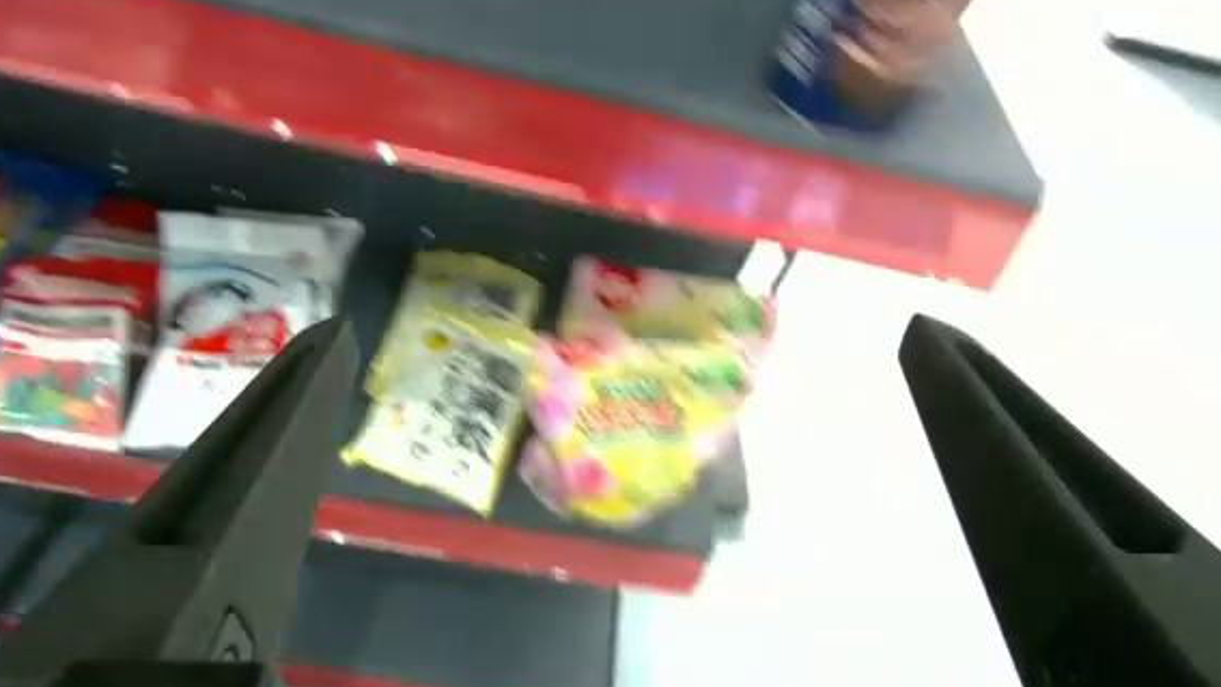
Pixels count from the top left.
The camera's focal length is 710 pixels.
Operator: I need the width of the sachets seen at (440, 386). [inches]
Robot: 5.6
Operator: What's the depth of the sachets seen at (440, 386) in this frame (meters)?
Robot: 0.650
